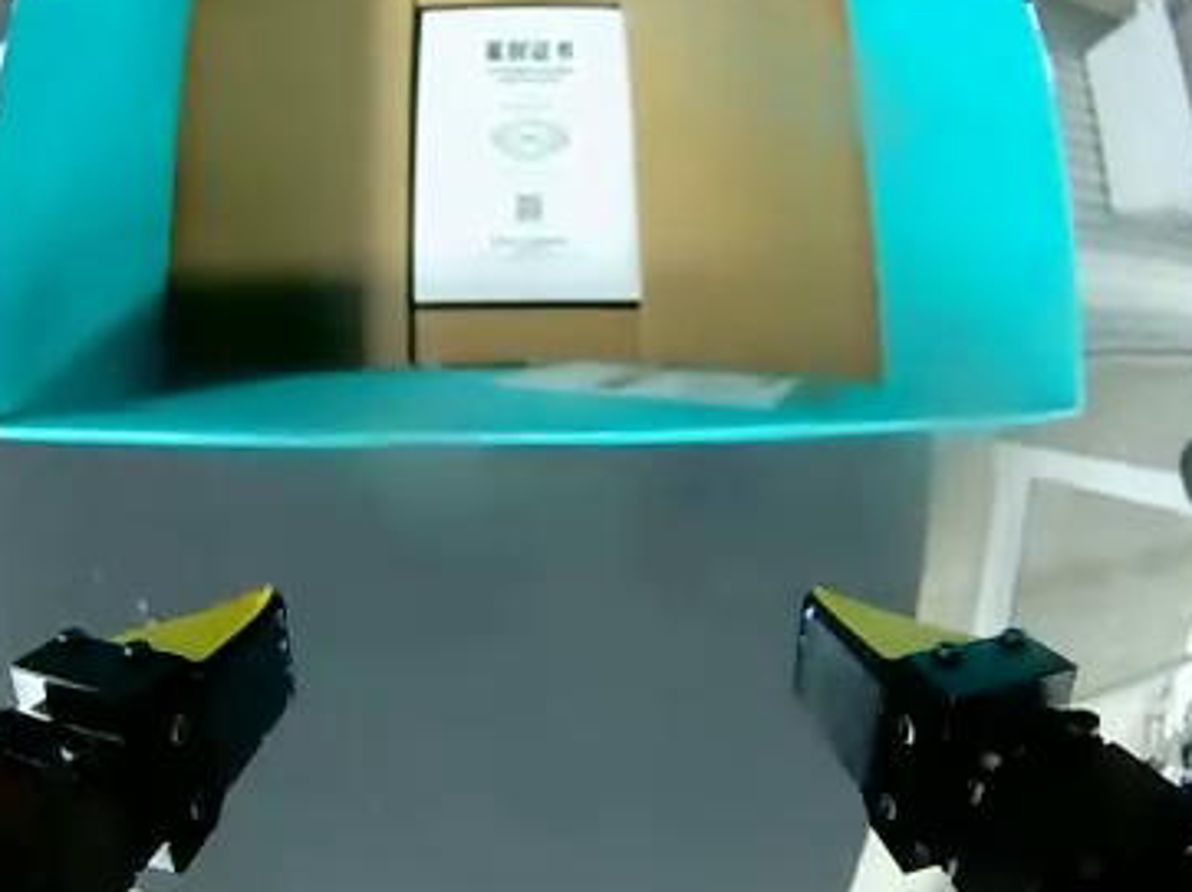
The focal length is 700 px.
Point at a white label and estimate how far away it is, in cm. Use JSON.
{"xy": [521, 90], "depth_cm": 34.6}
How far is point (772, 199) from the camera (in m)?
0.34
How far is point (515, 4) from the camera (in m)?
0.34
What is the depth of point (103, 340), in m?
0.27
